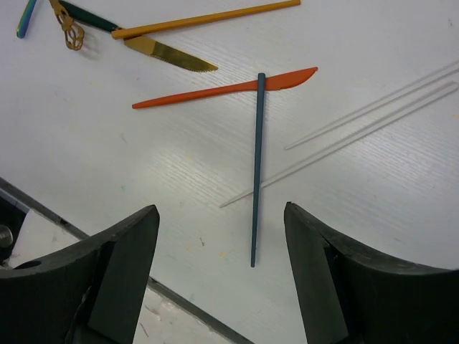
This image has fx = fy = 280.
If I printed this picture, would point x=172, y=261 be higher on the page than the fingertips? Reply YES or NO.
NO.
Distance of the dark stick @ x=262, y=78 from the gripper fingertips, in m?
0.162 meters.
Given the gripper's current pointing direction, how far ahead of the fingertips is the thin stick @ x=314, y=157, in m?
0.101 meters.
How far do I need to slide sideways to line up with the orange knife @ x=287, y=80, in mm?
Right: 59 millimeters.
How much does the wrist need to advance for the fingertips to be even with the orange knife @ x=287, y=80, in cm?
15.4 centimeters.
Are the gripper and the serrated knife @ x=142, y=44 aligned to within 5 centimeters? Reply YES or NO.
NO.
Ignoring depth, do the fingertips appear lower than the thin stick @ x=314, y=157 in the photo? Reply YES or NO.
YES.
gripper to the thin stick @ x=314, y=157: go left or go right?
Right.
